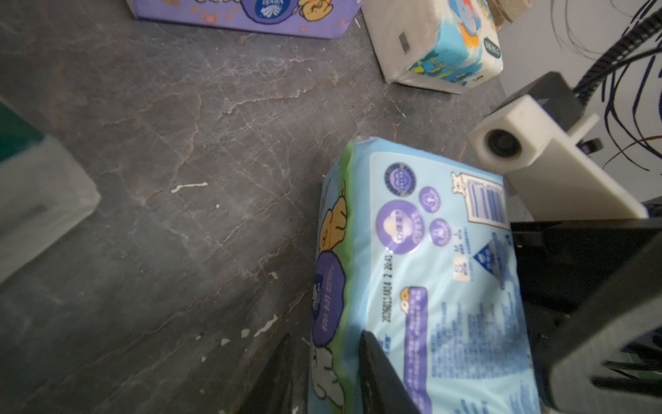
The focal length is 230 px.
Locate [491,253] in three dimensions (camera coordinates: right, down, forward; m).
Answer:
(0.086, 0.021, 0.122)

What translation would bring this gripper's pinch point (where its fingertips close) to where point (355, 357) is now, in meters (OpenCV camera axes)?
(0.010, 0.002, -0.007)

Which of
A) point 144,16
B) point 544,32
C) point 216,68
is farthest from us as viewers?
point 544,32

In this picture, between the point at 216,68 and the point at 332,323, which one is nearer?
the point at 332,323

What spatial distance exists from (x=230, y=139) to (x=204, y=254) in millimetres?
58

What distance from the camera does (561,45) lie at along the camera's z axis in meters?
0.390

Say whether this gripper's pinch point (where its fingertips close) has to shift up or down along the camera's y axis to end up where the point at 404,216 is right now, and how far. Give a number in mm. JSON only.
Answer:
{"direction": "up", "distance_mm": 47}

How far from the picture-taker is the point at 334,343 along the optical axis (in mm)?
95

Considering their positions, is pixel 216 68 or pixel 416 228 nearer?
pixel 416 228

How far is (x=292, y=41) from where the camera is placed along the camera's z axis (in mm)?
166

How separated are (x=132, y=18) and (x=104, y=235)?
0.326 ft

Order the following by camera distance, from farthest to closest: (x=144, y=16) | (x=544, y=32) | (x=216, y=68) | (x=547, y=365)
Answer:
(x=544, y=32)
(x=216, y=68)
(x=144, y=16)
(x=547, y=365)

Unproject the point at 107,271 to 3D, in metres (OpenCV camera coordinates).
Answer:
(-0.085, 0.022, 0.089)

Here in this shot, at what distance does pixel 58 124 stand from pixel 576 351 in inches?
8.23

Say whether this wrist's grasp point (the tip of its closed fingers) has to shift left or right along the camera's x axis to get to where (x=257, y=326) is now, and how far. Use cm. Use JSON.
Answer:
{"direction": "left", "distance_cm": 3.5}

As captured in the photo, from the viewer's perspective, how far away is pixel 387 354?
92mm

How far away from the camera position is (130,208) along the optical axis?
0.097 meters

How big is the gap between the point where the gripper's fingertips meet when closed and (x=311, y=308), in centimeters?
3.7

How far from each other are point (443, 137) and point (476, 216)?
164 millimetres

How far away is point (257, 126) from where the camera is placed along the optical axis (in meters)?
0.136

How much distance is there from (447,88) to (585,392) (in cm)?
26.4

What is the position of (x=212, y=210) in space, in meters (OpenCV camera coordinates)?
(-0.057, 0.000, 0.113)

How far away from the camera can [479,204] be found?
12.6cm

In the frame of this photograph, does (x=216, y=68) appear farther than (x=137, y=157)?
Yes

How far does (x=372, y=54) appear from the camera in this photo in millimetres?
218

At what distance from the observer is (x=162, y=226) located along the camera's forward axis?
101 millimetres

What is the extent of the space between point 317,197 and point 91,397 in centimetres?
12.2
